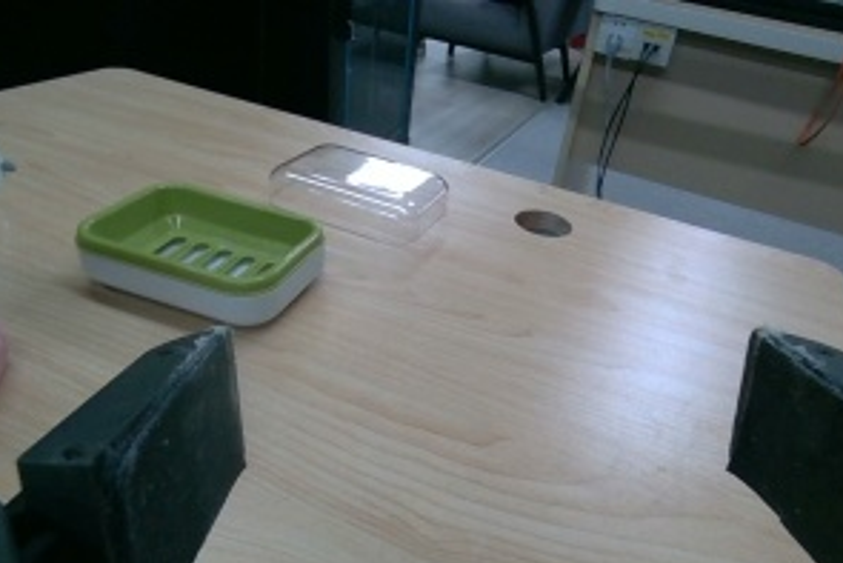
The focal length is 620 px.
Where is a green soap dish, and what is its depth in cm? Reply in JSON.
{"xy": [198, 232], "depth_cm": 41.5}
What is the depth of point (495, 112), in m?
3.22
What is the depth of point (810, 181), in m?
1.45
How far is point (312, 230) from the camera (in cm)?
39.3
